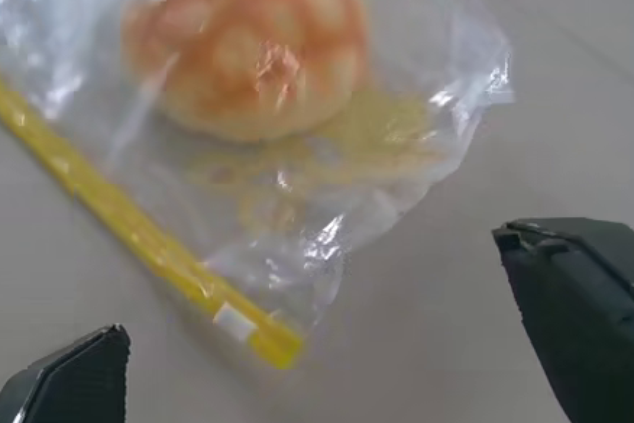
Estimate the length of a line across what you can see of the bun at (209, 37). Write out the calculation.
Actual size ~ 8.2 cm
Endpoints: (122, 37), (366, 37)
Size in the image = 366 - 122 = 244 px
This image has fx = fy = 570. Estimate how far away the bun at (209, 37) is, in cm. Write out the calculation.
Depth = focal length * actual size / size in the image = 570 * 8.2 / 244 = 19.2 cm
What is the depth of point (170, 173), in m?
0.18
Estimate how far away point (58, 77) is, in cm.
19.4
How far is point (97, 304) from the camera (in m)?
0.16
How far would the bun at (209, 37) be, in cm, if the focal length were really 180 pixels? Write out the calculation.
Depth = focal length * actual size / size in the image = 180 * 8.2 / 244 = 6.0 cm
